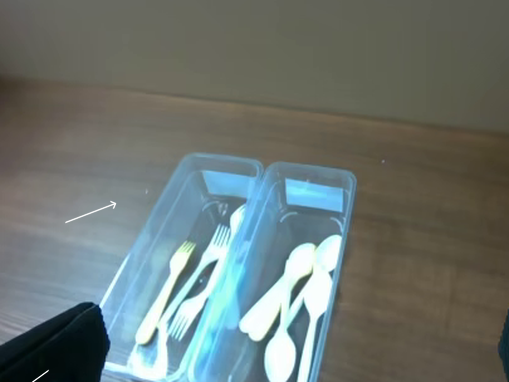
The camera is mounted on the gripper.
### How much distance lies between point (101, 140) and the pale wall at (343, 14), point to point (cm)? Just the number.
52.4

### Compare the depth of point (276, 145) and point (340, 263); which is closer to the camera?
point (340, 263)

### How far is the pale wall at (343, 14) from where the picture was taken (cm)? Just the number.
62.4

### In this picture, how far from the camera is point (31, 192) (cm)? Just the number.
78.4

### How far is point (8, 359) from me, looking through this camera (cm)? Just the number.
7.2

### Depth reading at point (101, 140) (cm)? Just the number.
84.2

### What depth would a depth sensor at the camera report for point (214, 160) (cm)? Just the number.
63.3

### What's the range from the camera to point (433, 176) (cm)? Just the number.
65.2

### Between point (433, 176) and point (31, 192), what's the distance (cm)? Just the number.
71.3

